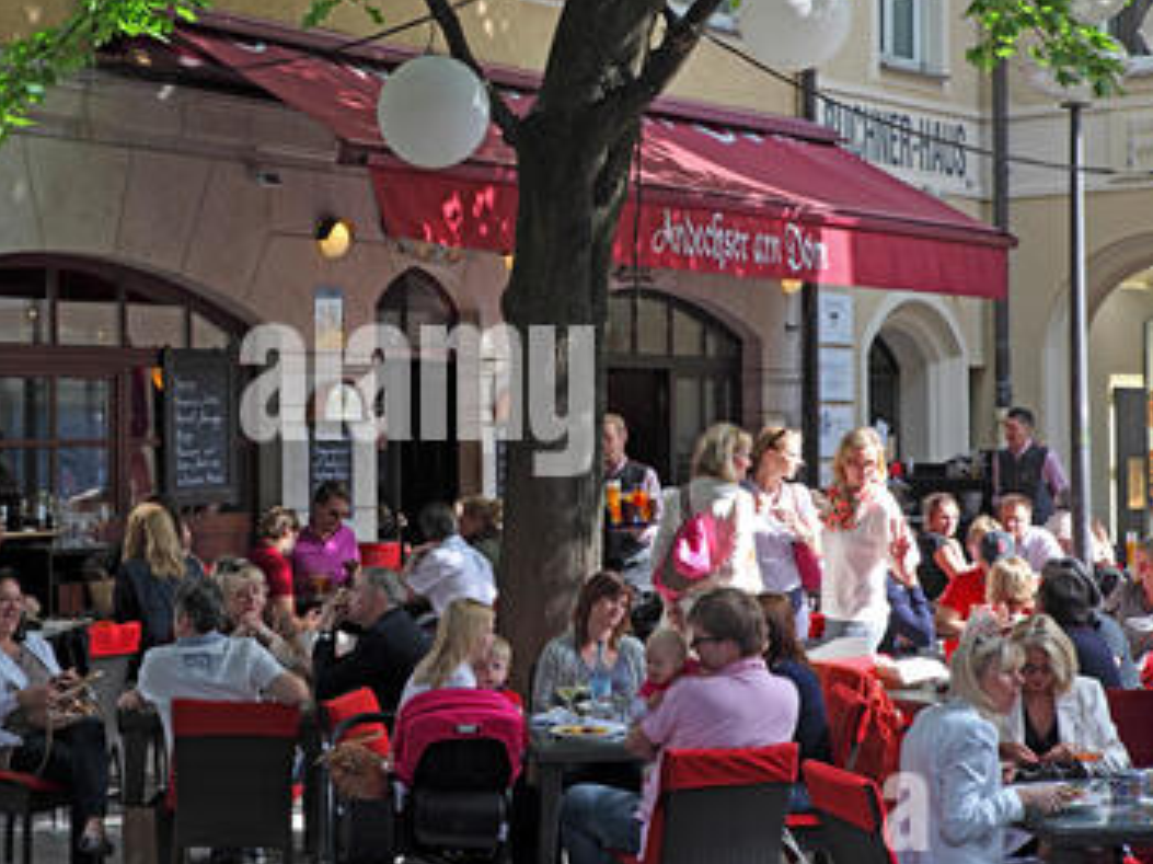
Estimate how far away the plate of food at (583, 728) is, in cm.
782.0
